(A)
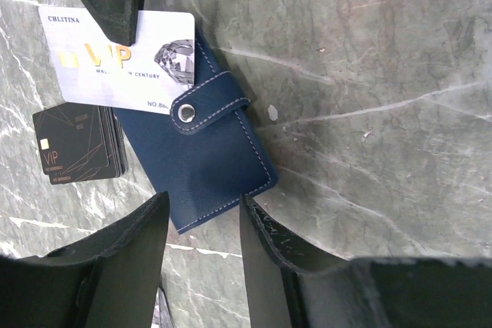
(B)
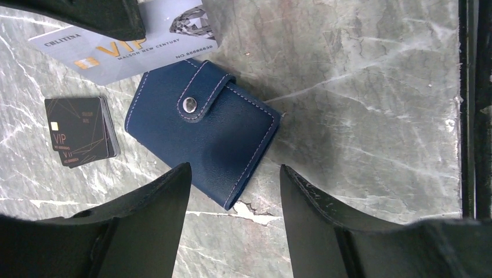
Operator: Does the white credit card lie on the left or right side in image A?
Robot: Left.
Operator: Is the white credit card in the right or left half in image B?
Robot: Left.
